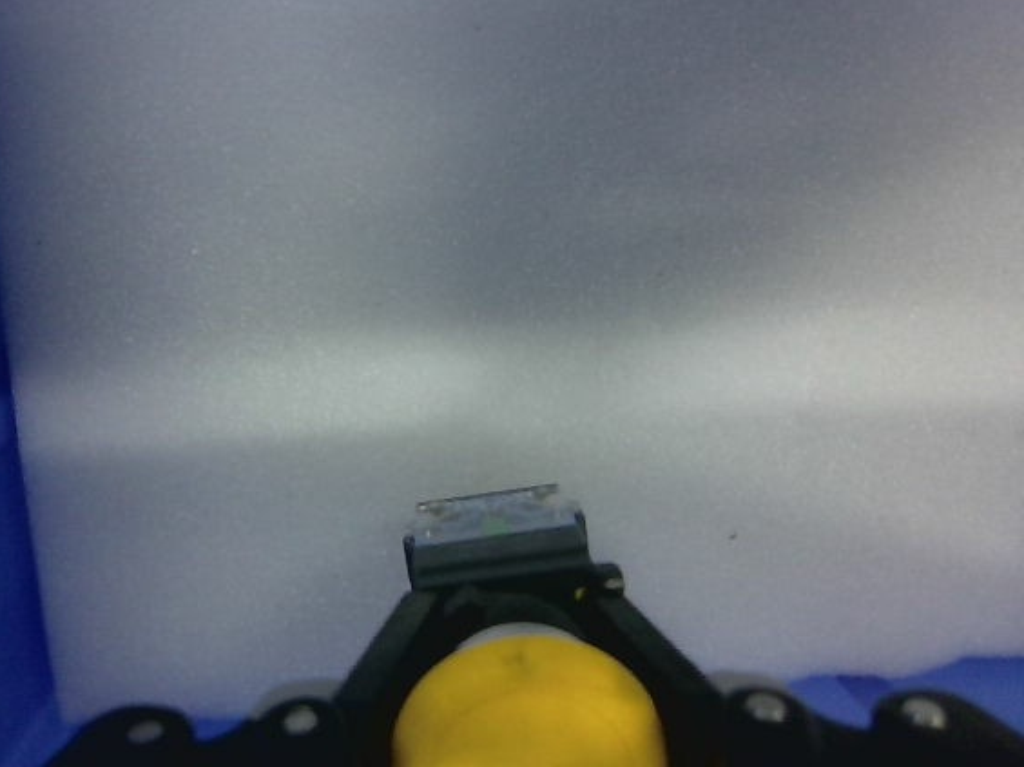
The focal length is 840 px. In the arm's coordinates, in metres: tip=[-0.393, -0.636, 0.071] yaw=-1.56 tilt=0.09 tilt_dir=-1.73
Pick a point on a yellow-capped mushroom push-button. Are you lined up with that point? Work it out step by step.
Yellow-capped mushroom push-button: pixel (526, 717)
Spot straight below the gripper: (482, 552)
Gap right in the picture ≈ -0.005 m (as if seen from straight overhead; perspective puts the point's pixel right of the landing spot)
Gap up in the picture ≈ 0.011 m (as if seen from straight overhead; perspective puts the point's pixel below the landing spot)
Picture right, in the arm's axes = (cos(yaw), sin(yaw)) = (cos(-1.56), sin(-1.56)) = (0.011, -1.000)
Picture up, in the arm's axes = (-sin(yaw), cos(yaw)) = (1.000, 0.011)
Move = gap right × picture right + gap up × picture up = -0.005 × (0.011, -1.000) + 0.011 × (1.000, 0.011) = (0.011, 0.005) m
New position = tip + move = (-0.393, -0.636) + (0.011, 0.005) = (-0.382, -0.631) m
Distance to move = √(0.011² + 0.005²) = 0.012 m
Lined up (within 0.02 m)? 0.012 < 0.02, so yes
